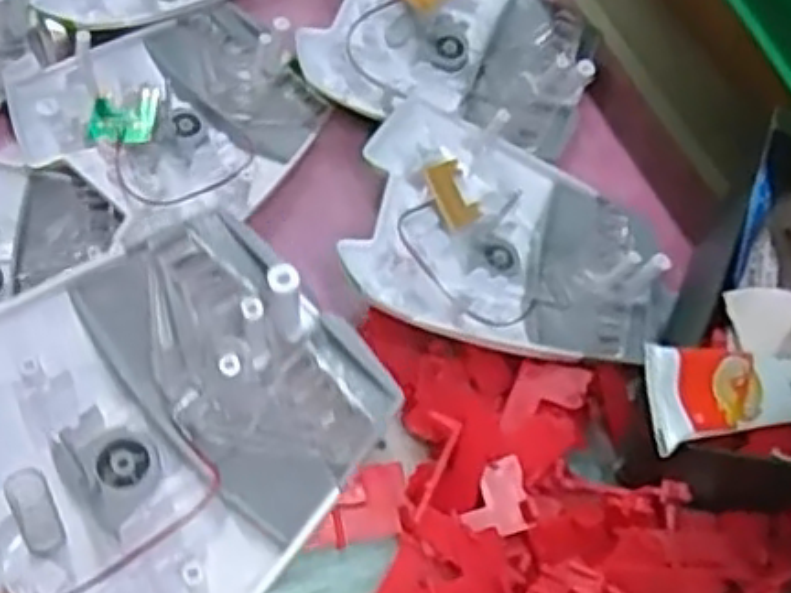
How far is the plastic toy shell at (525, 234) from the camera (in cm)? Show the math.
Edge pixels: (363, 153), (674, 300)
True span ~ 12.0 cm
Apparent span = sqrt((674 - 363)**2 + (300 - 153)**2) = 344 px
Focal length ~ 1060 px
Distance from the camera = focal length * true span / apparent span = 1060 * 12.0 / 344 = 37.0 cm
